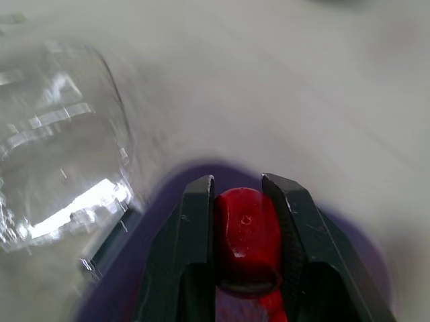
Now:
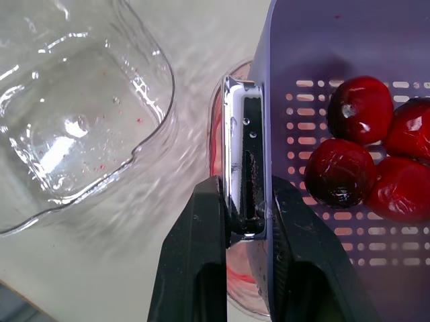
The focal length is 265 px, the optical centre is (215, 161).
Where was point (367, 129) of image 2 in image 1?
hidden
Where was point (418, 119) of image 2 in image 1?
hidden
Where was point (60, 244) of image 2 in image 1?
out of view
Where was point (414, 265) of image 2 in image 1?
out of view
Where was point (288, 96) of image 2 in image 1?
hidden
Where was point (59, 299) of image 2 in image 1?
out of view
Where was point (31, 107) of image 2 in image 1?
[30, 155]
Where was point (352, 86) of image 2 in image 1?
hidden
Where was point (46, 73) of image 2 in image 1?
[54, 130]
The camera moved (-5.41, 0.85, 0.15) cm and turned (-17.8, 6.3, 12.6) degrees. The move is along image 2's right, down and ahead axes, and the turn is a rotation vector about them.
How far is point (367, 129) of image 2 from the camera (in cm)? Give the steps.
In image 1: hidden, so can't triangulate
Depth by eye ≈ 12.5 cm
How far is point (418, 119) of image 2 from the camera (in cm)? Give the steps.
In image 1: hidden, so can't triangulate
Depth by eye ≈ 12.5 cm
